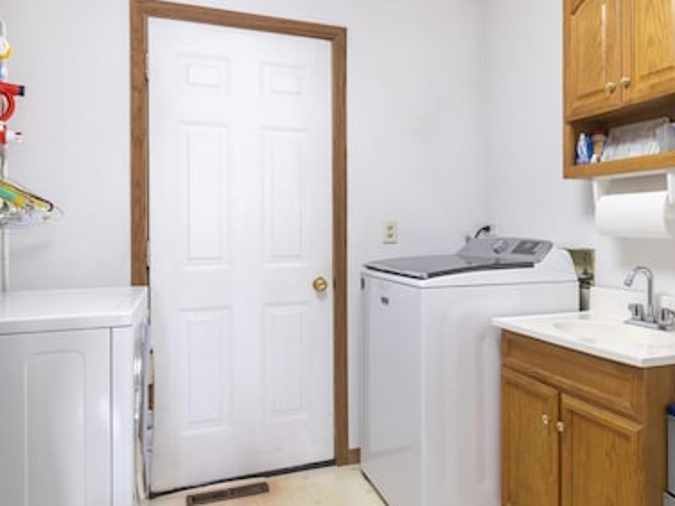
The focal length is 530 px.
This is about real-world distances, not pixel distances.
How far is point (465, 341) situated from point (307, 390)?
3.27ft

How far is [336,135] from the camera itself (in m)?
2.67

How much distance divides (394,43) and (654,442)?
7.18 feet

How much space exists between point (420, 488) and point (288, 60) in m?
2.02

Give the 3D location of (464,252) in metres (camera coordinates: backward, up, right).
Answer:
(-2.53, 0.01, 0.62)

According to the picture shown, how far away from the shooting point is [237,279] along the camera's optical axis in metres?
2.60

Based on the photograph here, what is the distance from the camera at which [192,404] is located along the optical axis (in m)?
2.55

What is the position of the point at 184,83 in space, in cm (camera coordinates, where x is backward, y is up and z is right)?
(-249, 78, -70)

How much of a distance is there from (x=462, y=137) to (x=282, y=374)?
1.58 meters

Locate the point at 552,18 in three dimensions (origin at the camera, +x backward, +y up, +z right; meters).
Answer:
(-2.33, 1.09, 1.00)

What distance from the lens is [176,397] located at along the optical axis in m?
2.53

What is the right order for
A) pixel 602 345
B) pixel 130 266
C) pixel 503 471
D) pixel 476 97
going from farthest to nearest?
1. pixel 476 97
2. pixel 130 266
3. pixel 503 471
4. pixel 602 345

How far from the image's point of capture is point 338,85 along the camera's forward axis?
2662 millimetres

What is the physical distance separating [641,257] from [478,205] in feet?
3.56

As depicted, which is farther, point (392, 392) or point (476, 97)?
point (476, 97)

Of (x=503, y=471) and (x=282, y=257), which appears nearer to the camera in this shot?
(x=503, y=471)

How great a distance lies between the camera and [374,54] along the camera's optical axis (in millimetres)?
2714

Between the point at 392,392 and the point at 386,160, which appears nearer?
the point at 392,392

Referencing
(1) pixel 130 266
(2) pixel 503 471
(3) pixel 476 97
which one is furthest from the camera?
(3) pixel 476 97

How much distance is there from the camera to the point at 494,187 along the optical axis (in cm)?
282

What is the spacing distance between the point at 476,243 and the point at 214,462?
163cm

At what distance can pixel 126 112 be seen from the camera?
7.88 ft

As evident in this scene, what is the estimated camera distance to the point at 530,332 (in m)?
1.81
